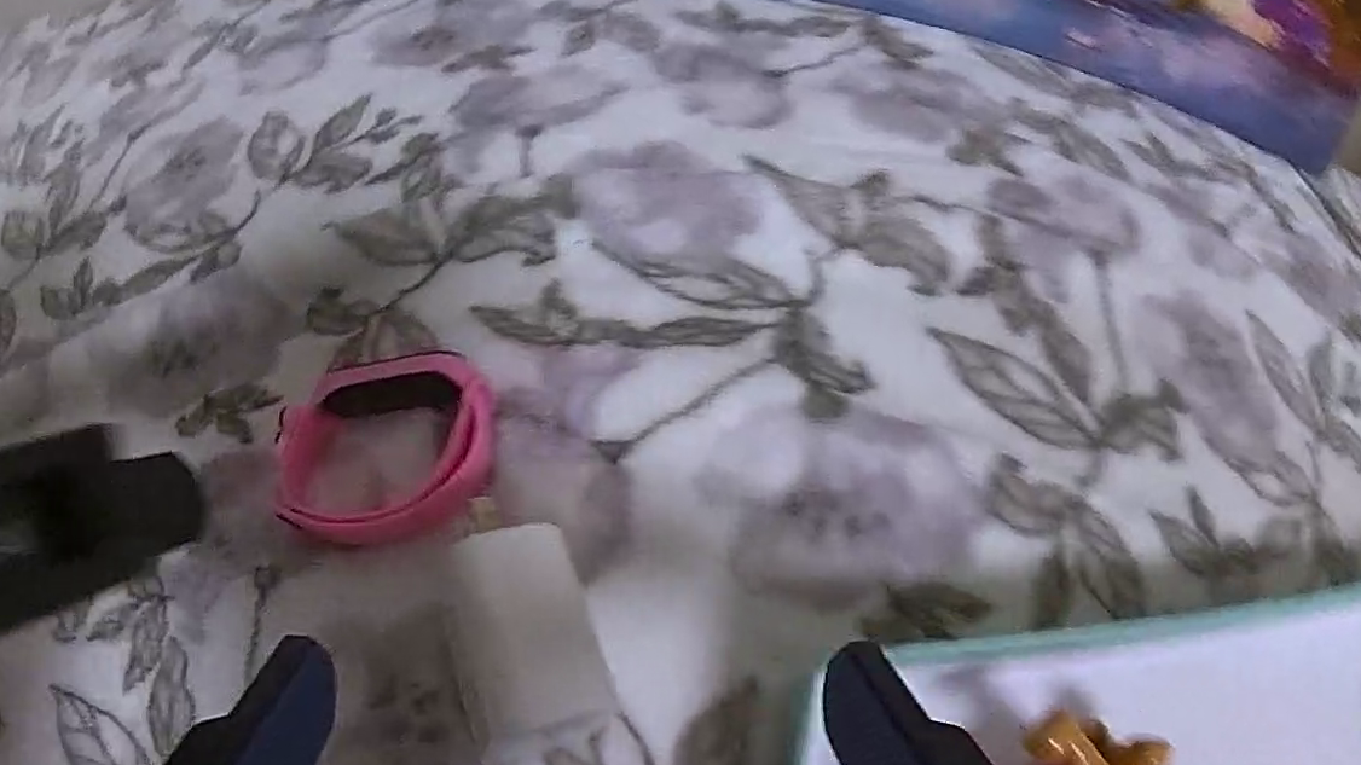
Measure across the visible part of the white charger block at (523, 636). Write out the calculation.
True size ≈ 2.8 cm
Edges: (458, 656), (590, 616)
Size in the image = sqrt((590 - 458)^2 + (656 - 616)^2) = 138 px
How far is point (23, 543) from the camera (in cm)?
7.2
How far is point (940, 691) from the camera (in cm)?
15.9
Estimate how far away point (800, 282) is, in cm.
21.7
